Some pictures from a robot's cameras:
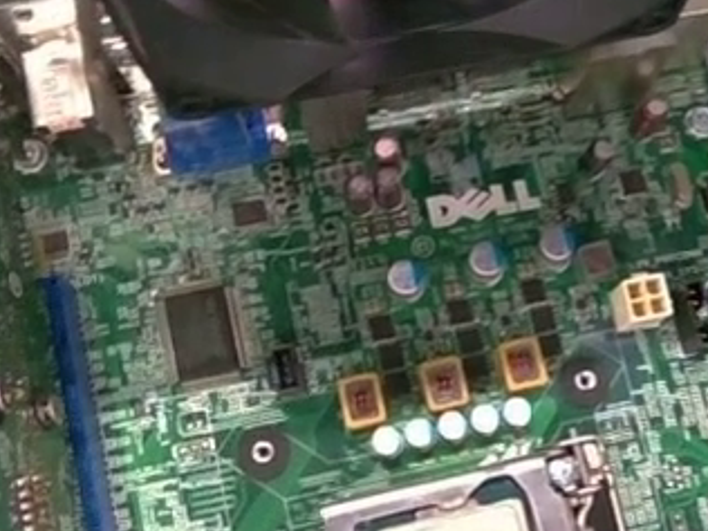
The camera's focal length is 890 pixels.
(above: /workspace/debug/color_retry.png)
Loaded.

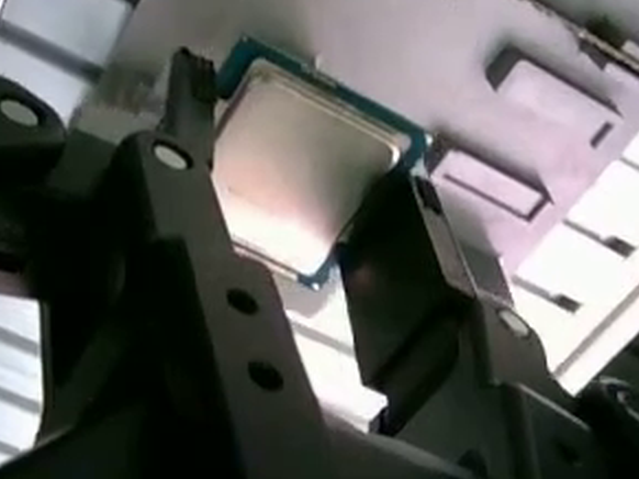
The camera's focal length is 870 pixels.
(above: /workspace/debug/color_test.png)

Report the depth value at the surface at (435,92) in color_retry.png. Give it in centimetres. 21.6
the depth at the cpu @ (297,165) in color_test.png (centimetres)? 14.7
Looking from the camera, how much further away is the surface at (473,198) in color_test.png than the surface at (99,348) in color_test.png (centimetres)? 29.9
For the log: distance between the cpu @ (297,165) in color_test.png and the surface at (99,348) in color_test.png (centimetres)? 6.1
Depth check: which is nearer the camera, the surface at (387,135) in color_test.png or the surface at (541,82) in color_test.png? surface at (387,135) in color_test.png
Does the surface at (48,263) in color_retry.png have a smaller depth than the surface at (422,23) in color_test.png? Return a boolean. true
